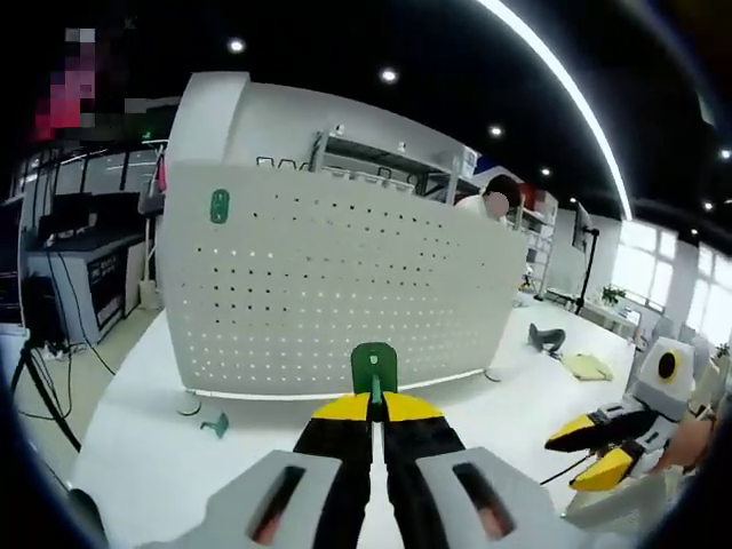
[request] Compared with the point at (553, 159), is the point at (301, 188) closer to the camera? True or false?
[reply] true
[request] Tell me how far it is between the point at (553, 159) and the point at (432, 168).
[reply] 2530mm
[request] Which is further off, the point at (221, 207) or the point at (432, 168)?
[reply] the point at (432, 168)
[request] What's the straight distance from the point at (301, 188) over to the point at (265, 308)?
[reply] 174mm
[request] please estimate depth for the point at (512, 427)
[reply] 361mm
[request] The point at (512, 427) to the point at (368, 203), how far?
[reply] 500mm
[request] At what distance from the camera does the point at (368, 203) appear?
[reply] 331mm
